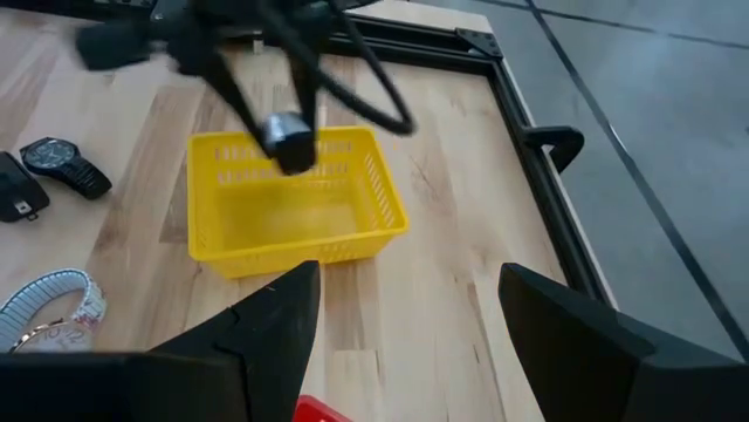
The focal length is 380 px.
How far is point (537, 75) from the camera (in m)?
2.374
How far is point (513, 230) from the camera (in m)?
0.382
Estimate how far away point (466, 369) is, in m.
0.290
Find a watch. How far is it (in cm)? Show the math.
Location: (53, 160)
Edges: (27, 146), (111, 185)
Apparent span = √((111 − 27)² + (185 − 146)²) = 93 px
Real span ≈ 7.6 cm
Distance from the camera = focal length × real span / apparent span = 380 × 7.6 / 93 = 31.1 cm
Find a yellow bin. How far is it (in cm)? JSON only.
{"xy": [272, 220], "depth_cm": 33.2}
